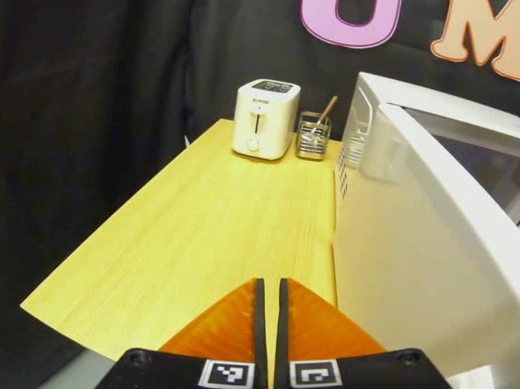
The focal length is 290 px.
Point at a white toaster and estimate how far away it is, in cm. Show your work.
Location: (263, 119)
Opposite edges: (234, 114), (293, 124)
Span in the image = √((293 - 234)² + (124 - 114)²) = 60 px
True span ≈ 13.0 cm
Depth = focal length × true span / span in the image = 290 × 13.0 / 60 = 62.8 cm
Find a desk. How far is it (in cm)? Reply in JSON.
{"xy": [200, 223], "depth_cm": 41.3}
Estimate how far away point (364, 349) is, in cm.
7.6
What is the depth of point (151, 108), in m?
0.78
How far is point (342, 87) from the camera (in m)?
0.82
